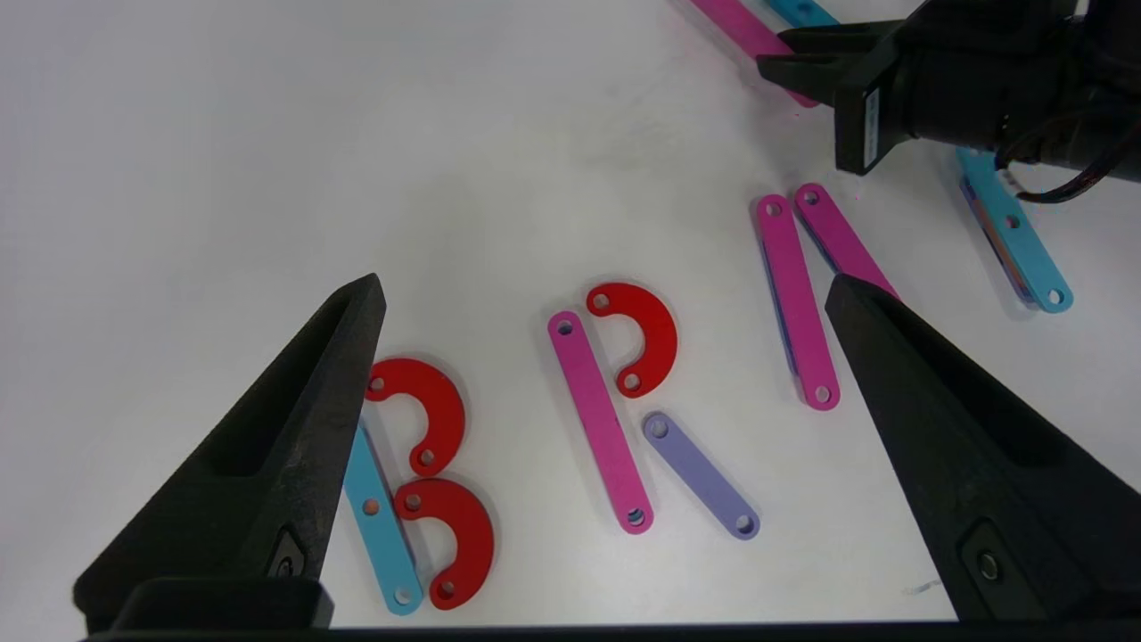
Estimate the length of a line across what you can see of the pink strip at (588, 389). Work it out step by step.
Physical size ≈ 13.1 cm
Edge pixels: (560, 312), (641, 532)
Size in the image = √((641 - 560)² + (532 - 312)²) = 234 px
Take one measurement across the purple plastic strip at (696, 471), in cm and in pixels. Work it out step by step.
Physical size ≈ 9.1 cm
Edge pixels: (647, 415), (754, 536)
Size in the image = √((754 - 647)² + (536 - 415)²) = 162 px
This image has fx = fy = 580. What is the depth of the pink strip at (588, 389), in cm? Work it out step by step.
Depth = focal length · physical size / size in the image = 580 · 13.1 / 234 = 32.5 cm
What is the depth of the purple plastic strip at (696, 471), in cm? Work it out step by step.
Depth = focal length · physical size / size in the image = 580 · 9.1 / 162 = 32.6 cm
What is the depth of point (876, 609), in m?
0.321
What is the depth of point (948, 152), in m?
0.363
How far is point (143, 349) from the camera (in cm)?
33.5
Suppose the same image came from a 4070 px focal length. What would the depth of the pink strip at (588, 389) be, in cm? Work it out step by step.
Depth = focal length · physical size / size in the image = 4070 · 13.1 / 234 = 227.9 cm
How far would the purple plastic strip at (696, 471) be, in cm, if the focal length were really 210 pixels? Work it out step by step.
Depth = focal length · physical size / size in the image = 210 · 9.1 / 162 = 11.8 cm
